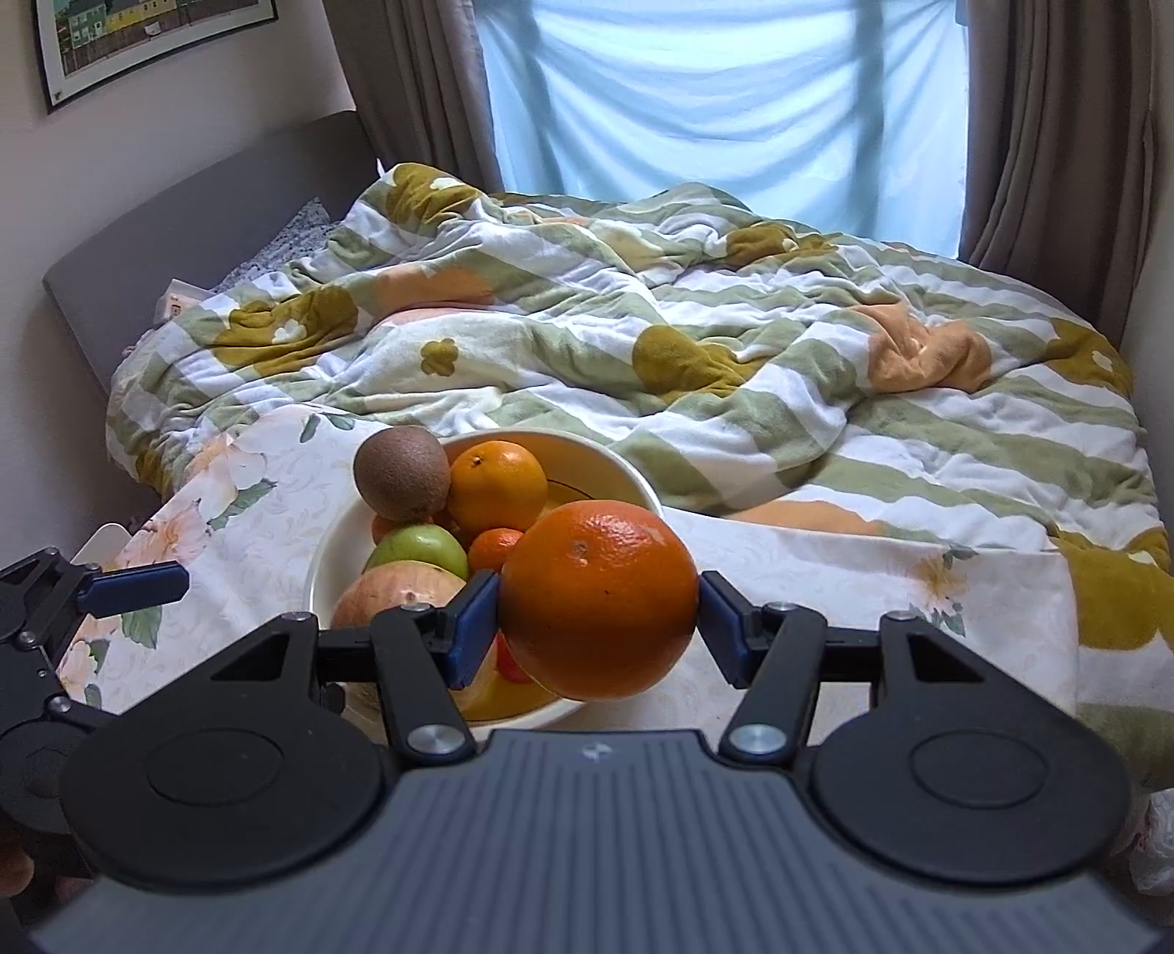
**Question:** Which border of the frame, right or left, lies nearest the kiwi?
**Answer:** Left

**Question:** Working rightmost-first in the camera view, which should be grasped before the other, the kiwi or the large orange at (596, 604)?
**Answer:** The large orange

**Question:** Would an on-camera flash light the kiwi more strongly than the large orange at (596, 604)?
**Answer:** No

